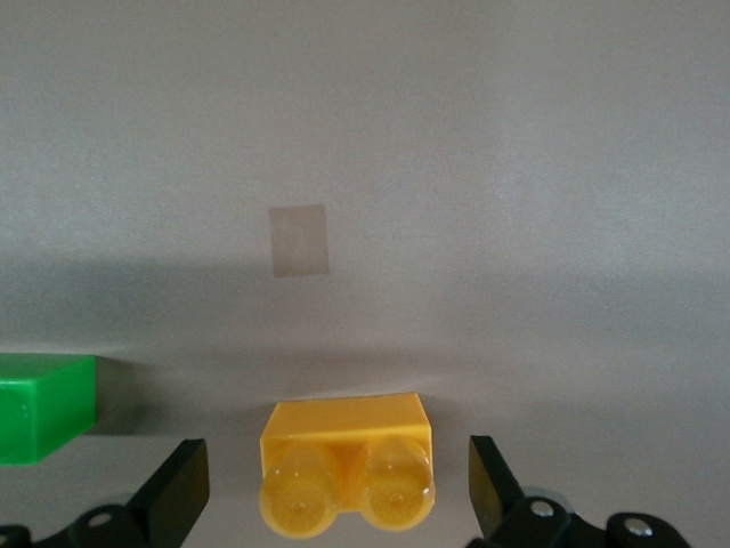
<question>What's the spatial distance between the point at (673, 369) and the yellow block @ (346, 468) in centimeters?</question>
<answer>15.4</answer>
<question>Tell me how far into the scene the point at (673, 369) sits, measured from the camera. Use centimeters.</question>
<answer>19.8</answer>
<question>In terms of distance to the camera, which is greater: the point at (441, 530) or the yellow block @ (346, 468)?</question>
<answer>point at (441, 530)</answer>
